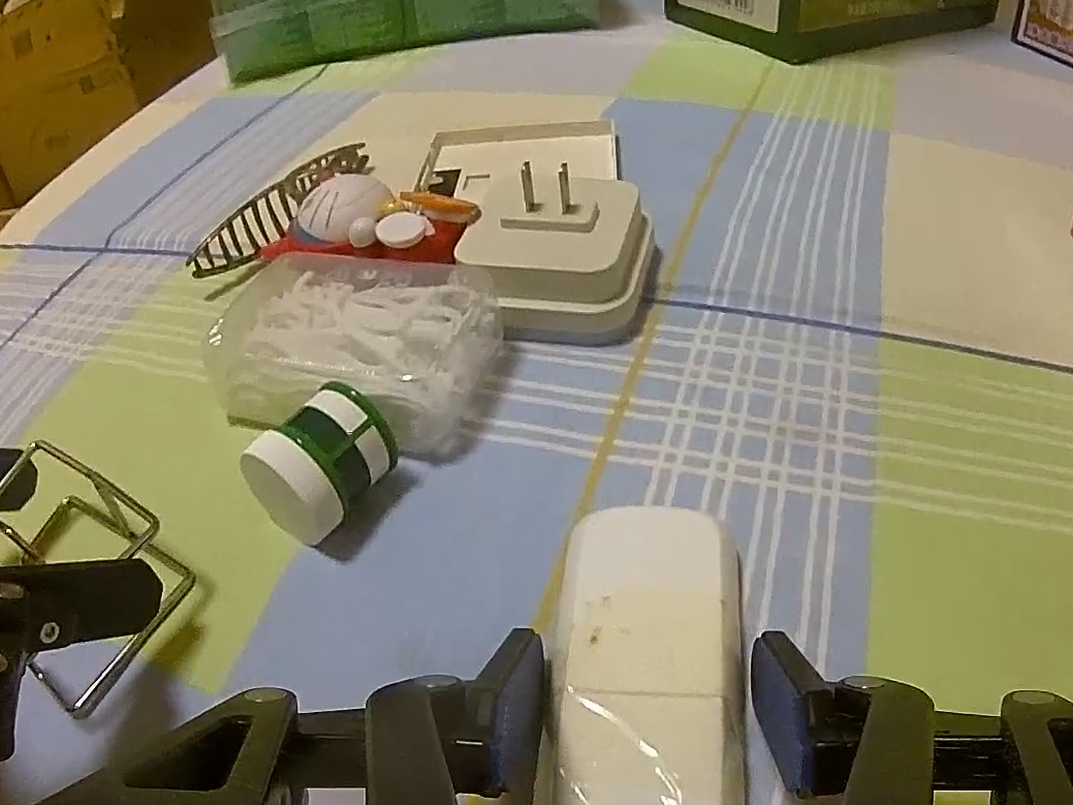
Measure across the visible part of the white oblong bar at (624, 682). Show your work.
Real span ≈ 3.4 cm
Edge pixels: (552, 681), (744, 686)
Apparent span = √((744 − 552)² + (686 − 681)²) = 192 px
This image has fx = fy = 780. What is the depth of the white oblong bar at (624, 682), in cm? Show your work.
Depth = focal length × real span / apparent span = 780 × 3.4 / 192 = 13.8 cm
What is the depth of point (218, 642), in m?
0.172
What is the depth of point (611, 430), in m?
0.223
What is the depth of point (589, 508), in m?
0.203
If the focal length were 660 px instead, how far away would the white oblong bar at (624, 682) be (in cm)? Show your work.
Depth = focal length × real span / apparent span = 660 × 3.4 / 192 = 11.7 cm
